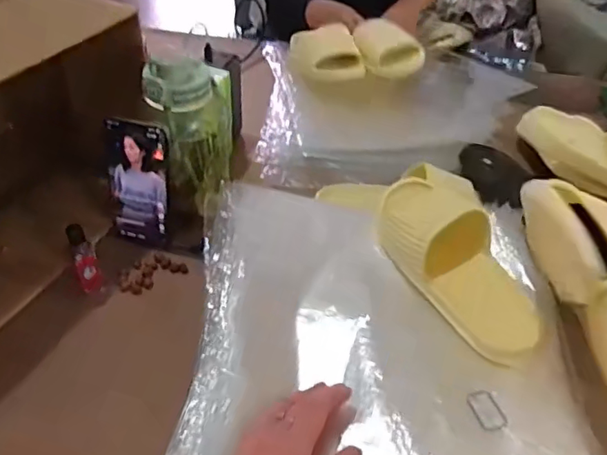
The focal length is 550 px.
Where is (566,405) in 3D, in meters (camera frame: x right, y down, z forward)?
(0.236, 0.160, 0.498)

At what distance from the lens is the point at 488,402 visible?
500mm

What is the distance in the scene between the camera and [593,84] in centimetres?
106.6

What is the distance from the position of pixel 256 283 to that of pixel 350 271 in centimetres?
10.1

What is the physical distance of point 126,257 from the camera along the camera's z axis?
68.4 centimetres

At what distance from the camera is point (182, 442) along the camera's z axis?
480 millimetres

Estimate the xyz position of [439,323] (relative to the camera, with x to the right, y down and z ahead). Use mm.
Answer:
(136, 97, 557)

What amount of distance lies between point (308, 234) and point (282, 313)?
0.100 m

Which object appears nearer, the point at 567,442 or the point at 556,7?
the point at 567,442

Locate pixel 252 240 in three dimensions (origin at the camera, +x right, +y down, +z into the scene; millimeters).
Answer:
(-54, 14, 587)

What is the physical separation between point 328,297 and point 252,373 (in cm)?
11.0

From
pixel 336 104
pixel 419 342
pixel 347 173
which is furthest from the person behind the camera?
pixel 336 104

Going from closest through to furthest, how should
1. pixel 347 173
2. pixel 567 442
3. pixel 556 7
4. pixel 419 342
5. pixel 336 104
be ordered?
pixel 567 442 < pixel 419 342 < pixel 347 173 < pixel 336 104 < pixel 556 7

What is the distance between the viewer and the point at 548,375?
1.716 ft

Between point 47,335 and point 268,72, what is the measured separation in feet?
1.948

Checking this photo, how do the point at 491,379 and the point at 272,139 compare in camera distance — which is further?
the point at 272,139

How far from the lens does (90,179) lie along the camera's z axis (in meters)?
0.795

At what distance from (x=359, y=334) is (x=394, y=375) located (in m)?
0.053

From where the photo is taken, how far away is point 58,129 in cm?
71.0

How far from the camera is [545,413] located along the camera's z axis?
494 mm

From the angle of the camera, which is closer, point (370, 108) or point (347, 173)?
point (347, 173)

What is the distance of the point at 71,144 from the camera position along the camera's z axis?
2.416 feet

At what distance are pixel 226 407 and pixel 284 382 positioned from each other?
0.059 metres
